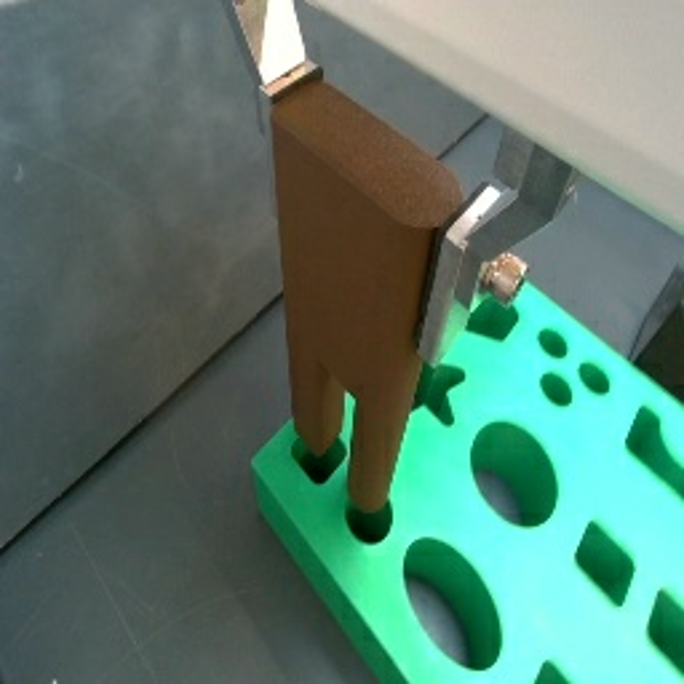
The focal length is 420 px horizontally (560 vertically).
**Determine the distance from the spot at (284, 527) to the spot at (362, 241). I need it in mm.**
169 mm.

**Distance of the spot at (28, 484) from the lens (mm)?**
261 mm.

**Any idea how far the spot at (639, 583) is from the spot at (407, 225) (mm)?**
224 mm.

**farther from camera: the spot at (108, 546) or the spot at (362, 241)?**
The spot at (108, 546).

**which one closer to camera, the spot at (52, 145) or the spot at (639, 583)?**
The spot at (639, 583).

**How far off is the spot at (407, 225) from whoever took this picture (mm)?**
110 mm.

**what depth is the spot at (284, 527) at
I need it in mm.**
252 mm.

